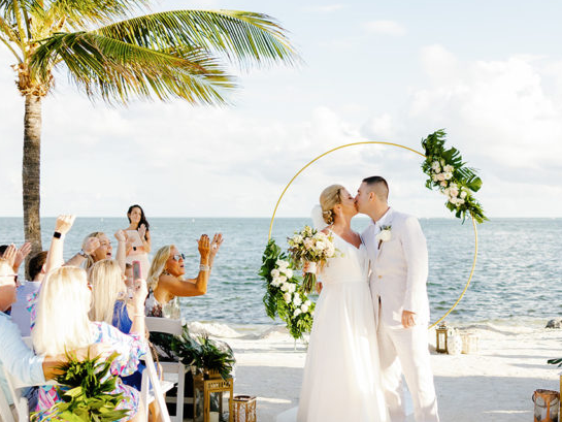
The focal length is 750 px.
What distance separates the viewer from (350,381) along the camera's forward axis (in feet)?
18.2

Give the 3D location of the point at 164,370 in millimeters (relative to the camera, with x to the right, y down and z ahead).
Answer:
(-1024, 1415, 6626)

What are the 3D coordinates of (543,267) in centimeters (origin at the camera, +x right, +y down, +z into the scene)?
(1688, 363, 4685)

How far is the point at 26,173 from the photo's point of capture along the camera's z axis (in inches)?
408

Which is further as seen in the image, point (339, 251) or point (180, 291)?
point (180, 291)

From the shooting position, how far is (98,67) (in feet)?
31.5

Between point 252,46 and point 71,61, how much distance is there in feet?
7.53

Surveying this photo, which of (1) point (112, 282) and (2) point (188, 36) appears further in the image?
(2) point (188, 36)

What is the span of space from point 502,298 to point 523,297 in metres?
1.04

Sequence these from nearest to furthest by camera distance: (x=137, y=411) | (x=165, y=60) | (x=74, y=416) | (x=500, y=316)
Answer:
(x=74, y=416), (x=137, y=411), (x=165, y=60), (x=500, y=316)

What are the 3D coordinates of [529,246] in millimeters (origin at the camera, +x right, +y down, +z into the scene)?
(23536, 3303, 69337)

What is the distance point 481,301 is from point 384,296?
2483cm

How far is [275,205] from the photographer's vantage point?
6642mm

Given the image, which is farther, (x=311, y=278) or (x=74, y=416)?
(x=311, y=278)

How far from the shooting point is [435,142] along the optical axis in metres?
6.61

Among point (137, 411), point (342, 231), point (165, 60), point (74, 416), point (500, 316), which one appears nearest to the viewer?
point (74, 416)

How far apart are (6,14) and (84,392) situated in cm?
794

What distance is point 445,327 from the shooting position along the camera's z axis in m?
11.2

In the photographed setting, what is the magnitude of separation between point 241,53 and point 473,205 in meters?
4.74

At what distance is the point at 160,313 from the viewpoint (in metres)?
7.14

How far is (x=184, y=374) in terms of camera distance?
6624 mm

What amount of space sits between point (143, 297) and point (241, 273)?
36.8 meters

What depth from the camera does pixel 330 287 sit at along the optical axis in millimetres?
5809
